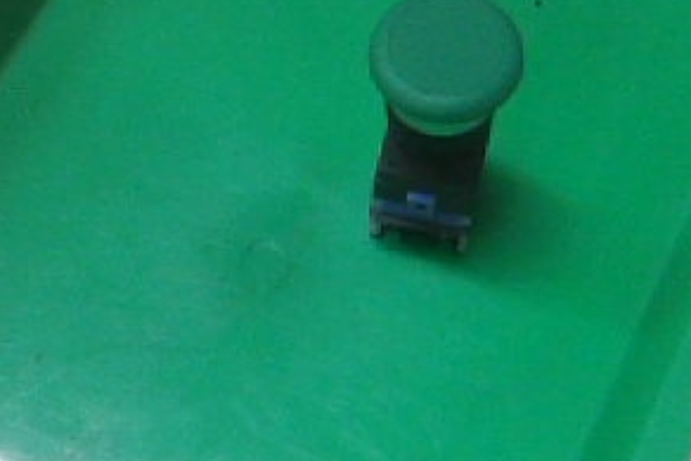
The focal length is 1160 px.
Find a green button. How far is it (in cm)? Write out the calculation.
Position in the image: (443, 53)
Opposite edges: (394, 109), (496, 7)
Size in the image = sqrt((496 - 394)**2 + (109 - 7)**2) = 144 px
Actual size ~ 3.7 cm
Depth = focal length * actual size / size in the image = 1160 * 3.7 / 144 = 29.8 cm
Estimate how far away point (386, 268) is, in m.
0.348
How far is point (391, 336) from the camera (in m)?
0.340
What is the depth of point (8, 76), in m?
0.371
